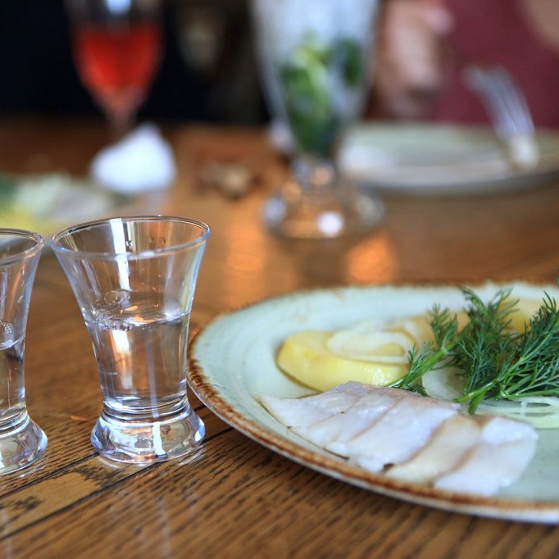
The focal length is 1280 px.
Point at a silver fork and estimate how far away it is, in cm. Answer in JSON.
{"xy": [506, 111], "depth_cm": 85.3}
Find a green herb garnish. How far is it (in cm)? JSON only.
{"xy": [320, 92], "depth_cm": 72.3}
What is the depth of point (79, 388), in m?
0.54
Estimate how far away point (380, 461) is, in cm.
45.0
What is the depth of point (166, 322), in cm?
47.9
